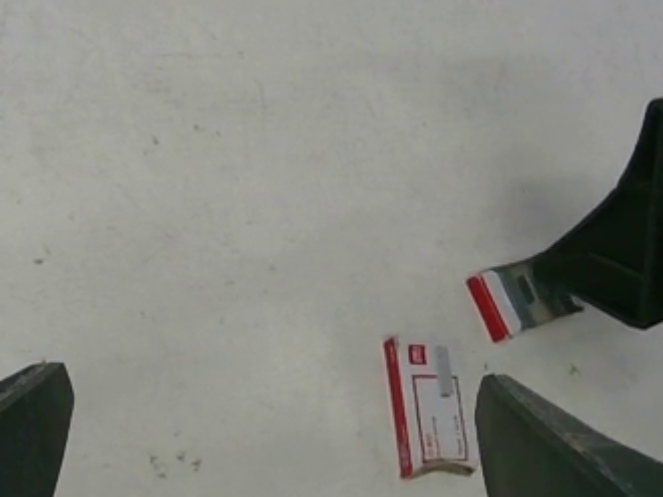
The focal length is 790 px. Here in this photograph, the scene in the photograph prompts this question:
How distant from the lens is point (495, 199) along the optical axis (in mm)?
469

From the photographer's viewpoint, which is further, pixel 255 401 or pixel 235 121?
pixel 235 121

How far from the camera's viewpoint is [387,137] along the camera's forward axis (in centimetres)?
44.8

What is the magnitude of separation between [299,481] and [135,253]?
0.125 meters

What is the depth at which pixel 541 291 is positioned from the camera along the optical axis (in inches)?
17.63

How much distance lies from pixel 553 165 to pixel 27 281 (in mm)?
330

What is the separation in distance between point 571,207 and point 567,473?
0.420 m

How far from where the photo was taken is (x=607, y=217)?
0.371 meters

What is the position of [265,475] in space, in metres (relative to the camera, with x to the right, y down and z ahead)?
(-0.029, 0.099, 0.336)

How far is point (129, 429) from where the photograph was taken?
0.316 m

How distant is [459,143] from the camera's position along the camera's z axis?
0.474 m

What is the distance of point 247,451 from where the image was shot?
336 millimetres

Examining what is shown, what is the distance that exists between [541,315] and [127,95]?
0.818 feet

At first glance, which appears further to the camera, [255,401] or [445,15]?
[445,15]

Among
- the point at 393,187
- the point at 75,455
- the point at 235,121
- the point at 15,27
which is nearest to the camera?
the point at 75,455

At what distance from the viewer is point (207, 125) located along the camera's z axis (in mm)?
394

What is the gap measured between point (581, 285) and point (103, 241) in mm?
232

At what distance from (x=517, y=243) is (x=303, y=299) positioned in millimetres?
150

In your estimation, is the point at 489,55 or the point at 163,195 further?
the point at 489,55

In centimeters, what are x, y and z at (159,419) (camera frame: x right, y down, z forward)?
(-7.2, 7.2, 32.4)

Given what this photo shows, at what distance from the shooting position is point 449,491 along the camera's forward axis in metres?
0.376

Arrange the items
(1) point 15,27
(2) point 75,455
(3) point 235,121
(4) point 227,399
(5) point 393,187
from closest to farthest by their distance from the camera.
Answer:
(2) point 75,455, (4) point 227,399, (1) point 15,27, (3) point 235,121, (5) point 393,187

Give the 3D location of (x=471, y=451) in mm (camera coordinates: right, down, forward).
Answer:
(68, 99, 380)
